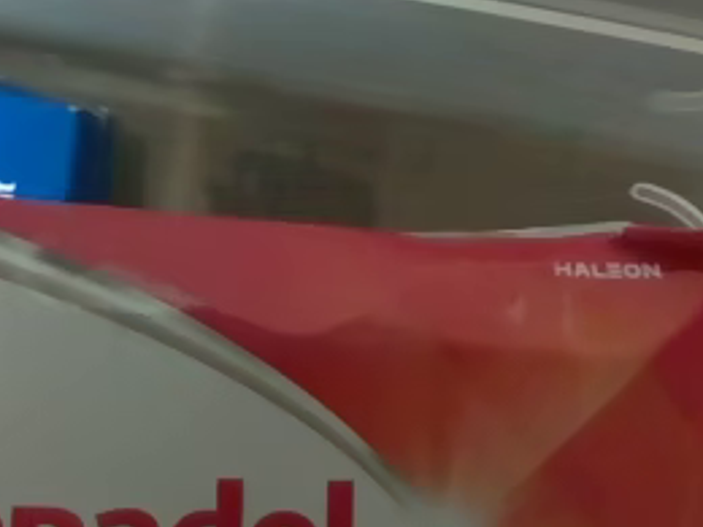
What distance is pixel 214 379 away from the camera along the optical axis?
0.067m

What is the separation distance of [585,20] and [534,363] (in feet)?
0.311

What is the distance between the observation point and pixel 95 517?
65 millimetres

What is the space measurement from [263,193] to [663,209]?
0.069m

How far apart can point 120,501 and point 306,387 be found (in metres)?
0.017

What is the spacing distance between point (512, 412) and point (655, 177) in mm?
98

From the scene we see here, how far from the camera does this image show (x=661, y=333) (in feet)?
0.230

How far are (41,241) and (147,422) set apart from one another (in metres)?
0.016

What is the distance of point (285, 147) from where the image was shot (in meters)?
0.149

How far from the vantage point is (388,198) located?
150 mm

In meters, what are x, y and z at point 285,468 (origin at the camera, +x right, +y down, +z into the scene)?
(-0.005, 0.016, 0.067)

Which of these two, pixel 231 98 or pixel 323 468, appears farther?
pixel 231 98

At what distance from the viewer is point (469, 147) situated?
15.1cm

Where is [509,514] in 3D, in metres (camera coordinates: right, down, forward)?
(0.012, 0.019, 0.068)

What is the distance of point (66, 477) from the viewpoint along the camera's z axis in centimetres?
6.6

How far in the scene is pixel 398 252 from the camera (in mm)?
70

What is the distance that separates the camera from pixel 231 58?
0.146 meters

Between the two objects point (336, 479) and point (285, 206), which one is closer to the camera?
point (336, 479)

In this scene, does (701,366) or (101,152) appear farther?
(101,152)

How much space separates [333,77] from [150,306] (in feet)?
0.289

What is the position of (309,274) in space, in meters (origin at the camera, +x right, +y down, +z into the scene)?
(-0.003, 0.001, 0.069)
